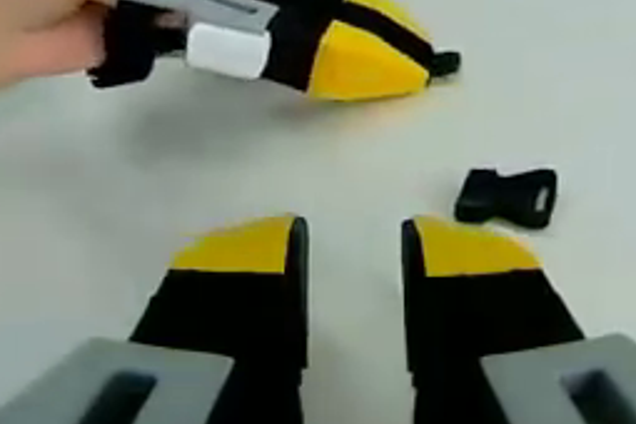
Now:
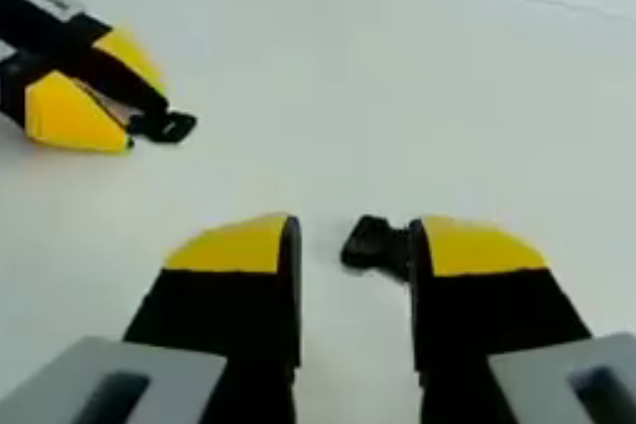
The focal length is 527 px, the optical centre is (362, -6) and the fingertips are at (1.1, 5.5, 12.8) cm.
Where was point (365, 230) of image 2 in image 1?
[475, 184]
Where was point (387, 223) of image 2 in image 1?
[497, 173]
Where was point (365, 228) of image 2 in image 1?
[474, 181]
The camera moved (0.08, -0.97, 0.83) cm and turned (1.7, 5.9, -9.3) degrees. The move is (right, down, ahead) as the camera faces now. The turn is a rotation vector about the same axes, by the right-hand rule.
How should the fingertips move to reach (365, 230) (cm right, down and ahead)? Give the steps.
In image 1: (475, 184)
Lens distortion: too large to triangulate
Estimated depth: about 15.0 cm
Right of the camera: about 0.1 cm
Down from the camera: about 7.2 cm
From the fingertips = (right, down, depth) - fingertips = (0.1, 7.2, 15.0) - (1.1, 5.5, 12.8) = (-1.0, 1.7, 2.2) cm
Would the fingertips close on that exact spot? no
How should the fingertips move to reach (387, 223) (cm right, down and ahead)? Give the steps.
In image 1: (497, 173)
Lens distortion: too large to triangulate
Estimated depth: about 15.4 cm
Right of the camera: about 0.8 cm
Down from the camera: about 7.2 cm
From the fingertips = (right, down, depth) - fingertips = (0.8, 7.2, 15.4) - (1.1, 5.5, 12.8) = (-0.3, 1.7, 2.6) cm
Would the fingertips close on that exact spot? no
